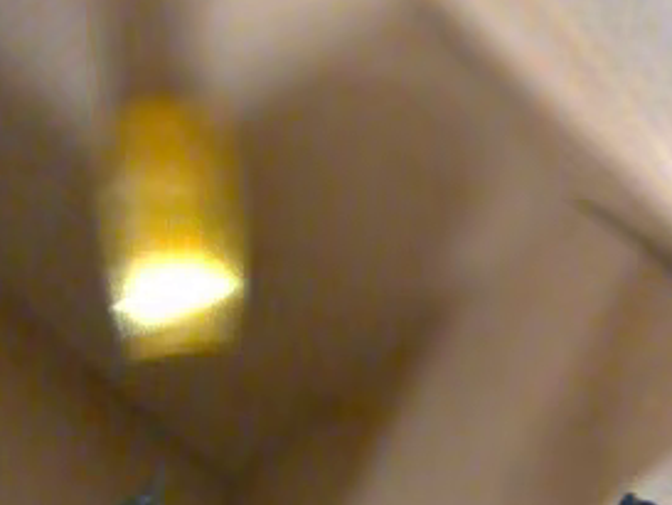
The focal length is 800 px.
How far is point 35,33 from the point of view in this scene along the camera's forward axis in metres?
0.189

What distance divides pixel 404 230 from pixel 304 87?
46 mm

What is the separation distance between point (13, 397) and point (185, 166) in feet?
0.215

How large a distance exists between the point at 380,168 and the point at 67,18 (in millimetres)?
82

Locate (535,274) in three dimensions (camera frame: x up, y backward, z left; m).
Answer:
(-0.006, -0.203, -0.052)

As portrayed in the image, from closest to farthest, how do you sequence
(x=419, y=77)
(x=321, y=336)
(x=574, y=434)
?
(x=574, y=434) → (x=419, y=77) → (x=321, y=336)

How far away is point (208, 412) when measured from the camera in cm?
22.6

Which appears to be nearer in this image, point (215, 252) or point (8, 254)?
point (215, 252)

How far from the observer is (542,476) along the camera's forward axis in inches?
5.66

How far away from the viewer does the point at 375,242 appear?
0.212 meters

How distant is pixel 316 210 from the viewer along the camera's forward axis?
8.19 inches

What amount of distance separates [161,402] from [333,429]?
48 mm

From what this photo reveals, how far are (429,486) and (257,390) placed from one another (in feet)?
0.237

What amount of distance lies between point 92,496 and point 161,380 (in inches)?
1.71

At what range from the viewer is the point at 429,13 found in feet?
0.633

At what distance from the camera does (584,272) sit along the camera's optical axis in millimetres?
186

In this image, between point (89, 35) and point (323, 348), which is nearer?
point (89, 35)

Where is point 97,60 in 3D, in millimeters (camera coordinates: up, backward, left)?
(45, -192, 56)

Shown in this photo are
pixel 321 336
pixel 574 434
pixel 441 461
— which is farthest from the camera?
pixel 321 336

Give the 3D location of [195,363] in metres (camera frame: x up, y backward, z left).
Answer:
(-0.030, -0.221, 0.038)

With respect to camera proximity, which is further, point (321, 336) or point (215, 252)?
point (321, 336)

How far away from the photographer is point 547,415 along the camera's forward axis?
0.511ft

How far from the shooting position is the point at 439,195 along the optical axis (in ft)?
0.685
